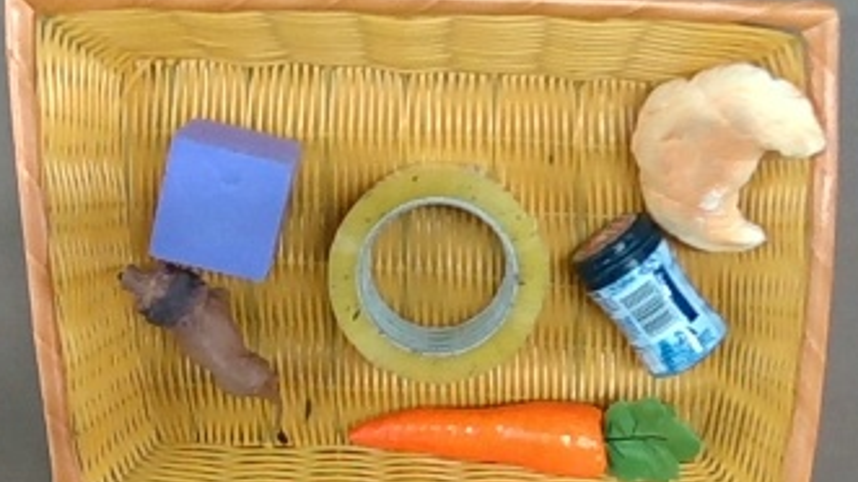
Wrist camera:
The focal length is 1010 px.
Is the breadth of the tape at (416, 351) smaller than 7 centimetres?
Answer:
no
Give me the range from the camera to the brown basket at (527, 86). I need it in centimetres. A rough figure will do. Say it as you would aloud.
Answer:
fifty-three centimetres
